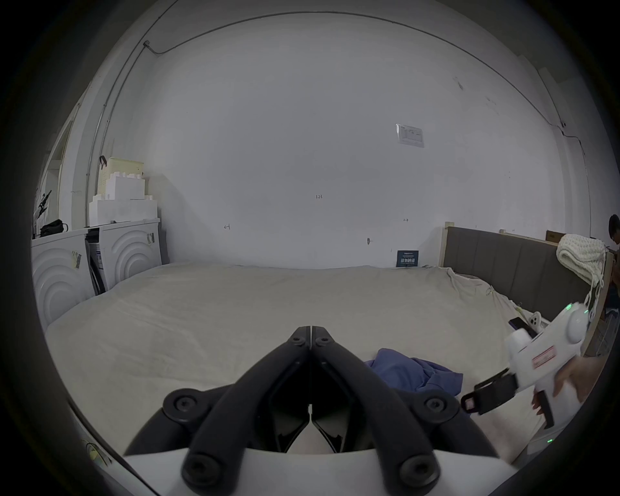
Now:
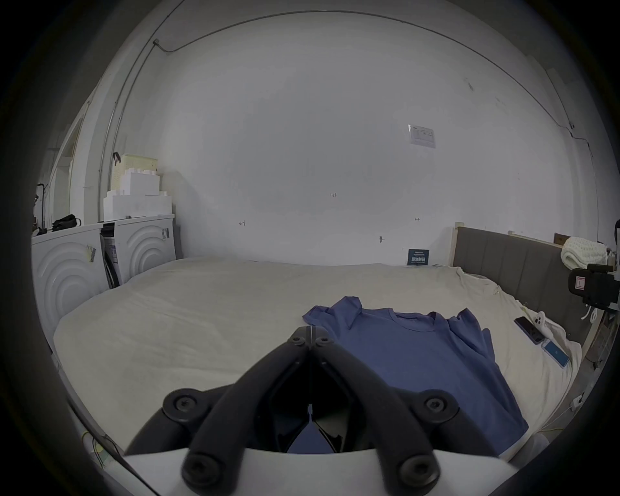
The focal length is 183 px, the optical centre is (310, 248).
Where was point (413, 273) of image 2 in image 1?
[402, 275]
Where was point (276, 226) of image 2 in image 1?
[261, 230]
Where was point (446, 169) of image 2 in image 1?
[434, 169]
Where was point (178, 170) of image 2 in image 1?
[163, 174]
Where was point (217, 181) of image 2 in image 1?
[202, 185]
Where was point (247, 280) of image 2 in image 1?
[230, 285]
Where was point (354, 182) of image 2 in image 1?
[340, 184]
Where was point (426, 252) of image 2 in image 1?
[416, 253]
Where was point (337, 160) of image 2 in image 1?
[323, 160]
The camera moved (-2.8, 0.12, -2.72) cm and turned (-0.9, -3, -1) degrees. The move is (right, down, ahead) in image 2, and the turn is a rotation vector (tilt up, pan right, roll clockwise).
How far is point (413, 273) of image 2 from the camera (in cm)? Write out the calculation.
Match in image 1: (402, 275)
Lens distortion: too large to triangulate
Depth by eye: about 98.4 cm
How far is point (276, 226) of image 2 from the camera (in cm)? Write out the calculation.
Match in image 1: (261, 230)
Lens distortion: small
Without the rotation = (261, 230) rotated by (0.9, 3, 1) degrees = (271, 227)
Shift in x = 271 - 276 = -5 px, too small to triangulate
Depth by eye: about 124.7 cm
